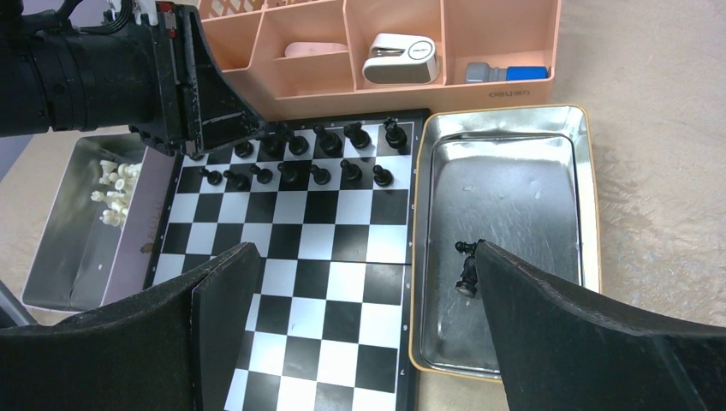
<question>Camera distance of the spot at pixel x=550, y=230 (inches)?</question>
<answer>About 11.1in.</answer>
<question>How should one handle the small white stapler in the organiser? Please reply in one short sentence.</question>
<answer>Grip it gently by its sides, and avoid pressing down on its top.</answer>
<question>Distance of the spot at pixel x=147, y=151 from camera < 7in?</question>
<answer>No.</answer>
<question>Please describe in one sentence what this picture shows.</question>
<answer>The picture shows a black-and-white chessboard with dark pieces set up at one end, flanked by metal trays holding further pieces, with a pink organiser of stationery behind it and dark gripper parts in view.</answer>
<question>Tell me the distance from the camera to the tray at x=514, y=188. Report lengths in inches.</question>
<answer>About 11.8in.</answer>
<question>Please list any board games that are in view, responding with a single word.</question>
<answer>Chess</answer>
